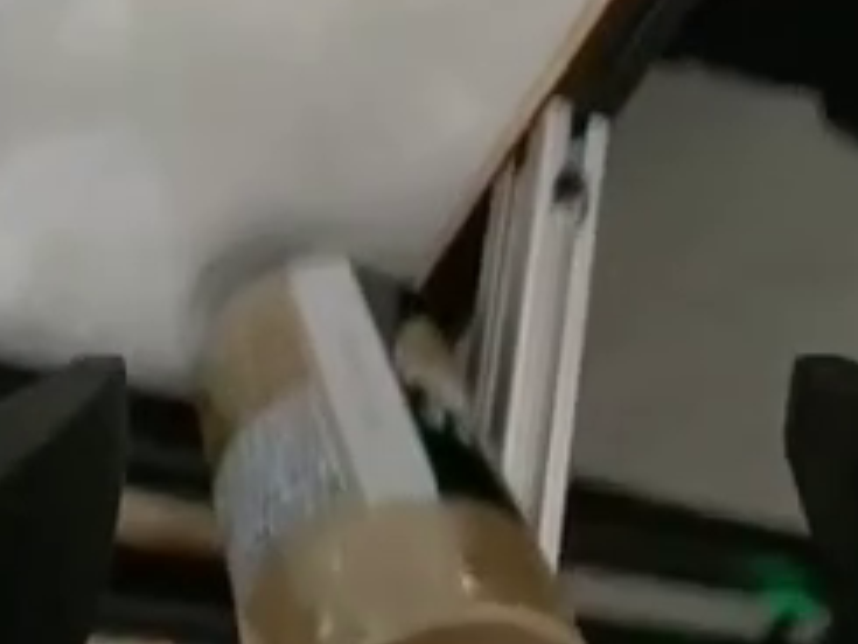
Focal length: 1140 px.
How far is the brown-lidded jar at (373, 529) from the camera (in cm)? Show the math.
Actual size ≈ 5.2 cm
Opposite edges: (235, 598), (492, 470)
Size in the image = √((492 − 235)² + (598 − 470)²) = 287 px
Depth = focal length × actual size ÷ size in the image = 1140 × 5.2 ÷ 287 = 20.7 cm
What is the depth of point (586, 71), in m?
0.262
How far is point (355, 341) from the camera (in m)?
0.230
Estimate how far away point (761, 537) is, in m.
0.385
